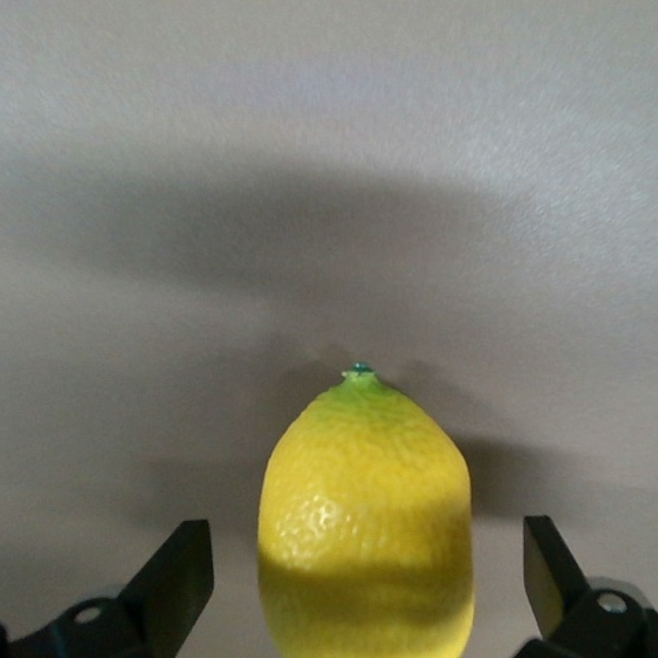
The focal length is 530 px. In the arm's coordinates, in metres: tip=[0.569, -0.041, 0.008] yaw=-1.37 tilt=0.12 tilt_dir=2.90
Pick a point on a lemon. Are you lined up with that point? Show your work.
Lemon: at (365, 565)
Going straight down, the gripper lands at: (368, 524)
Offset right in the picture ~ 0.005 m
Offset up in the picture ~ 0.017 m (as if seen from straight overhead; perspective puts the point's pixel below the landing spot)
Picture right, in the arm's axes = (cos(yaw), sin(yaw)) = (cos(-1.37), sin(-1.37)) = (0.199, -0.980)
Picture up, in the arm's axes = (-sin(yaw), cos(yaw)) = (0.980, 0.199)
Move = offset right * picture right + offset up * picture up = 0.005 * (0.199, -0.980) + 0.017 * (0.980, 0.199) = (0.018, -0.002) m
New position = tip + move = (0.569, -0.041) + (0.018, -0.002) = (0.587, -0.043) m
Length of the move = sqrt(0.018**2 + (-0.002)**2) = 0.018 m
Lined up (within 0.02 m)? 0.018 < 0.02, so yes
